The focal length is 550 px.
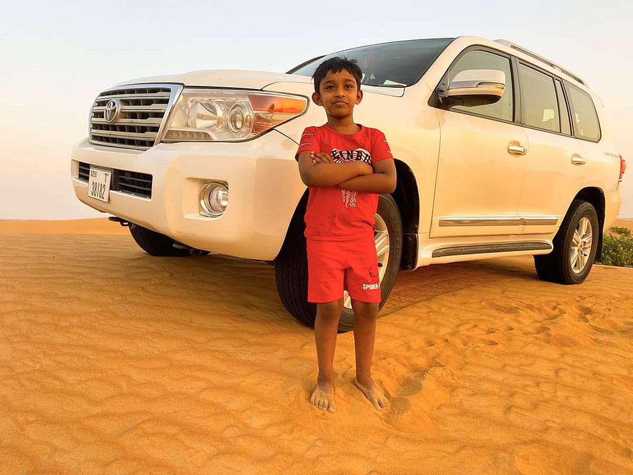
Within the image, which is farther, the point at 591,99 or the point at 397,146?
the point at 591,99

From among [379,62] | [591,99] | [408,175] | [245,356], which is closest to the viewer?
[245,356]

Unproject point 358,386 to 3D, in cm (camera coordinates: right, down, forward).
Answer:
(20, 71, 261)

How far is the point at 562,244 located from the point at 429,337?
8.30ft

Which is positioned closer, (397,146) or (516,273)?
(397,146)

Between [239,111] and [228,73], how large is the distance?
0.28 m

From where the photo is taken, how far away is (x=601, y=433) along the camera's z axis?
2490mm

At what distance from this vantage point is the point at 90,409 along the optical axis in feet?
7.41

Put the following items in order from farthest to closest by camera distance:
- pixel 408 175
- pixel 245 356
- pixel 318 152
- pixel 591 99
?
1. pixel 591 99
2. pixel 408 175
3. pixel 245 356
4. pixel 318 152

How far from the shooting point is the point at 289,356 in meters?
2.92

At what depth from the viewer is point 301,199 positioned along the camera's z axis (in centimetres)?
286

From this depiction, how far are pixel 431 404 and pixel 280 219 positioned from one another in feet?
3.78

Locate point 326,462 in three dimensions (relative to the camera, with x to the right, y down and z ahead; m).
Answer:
(0.04, 0.85, 2.07)

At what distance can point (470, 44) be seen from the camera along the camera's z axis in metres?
4.07

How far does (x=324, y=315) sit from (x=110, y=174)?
1.76 metres

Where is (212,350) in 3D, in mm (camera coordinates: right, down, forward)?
(-547, 599, 2900)

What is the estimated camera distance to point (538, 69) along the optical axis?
4.95 metres

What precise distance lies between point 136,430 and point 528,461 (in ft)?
5.17

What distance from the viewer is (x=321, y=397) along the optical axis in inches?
96.0

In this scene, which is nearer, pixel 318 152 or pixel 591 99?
pixel 318 152

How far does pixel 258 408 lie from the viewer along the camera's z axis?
7.80 feet

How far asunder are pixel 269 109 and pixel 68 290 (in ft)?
6.43

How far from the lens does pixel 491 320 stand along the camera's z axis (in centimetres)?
399
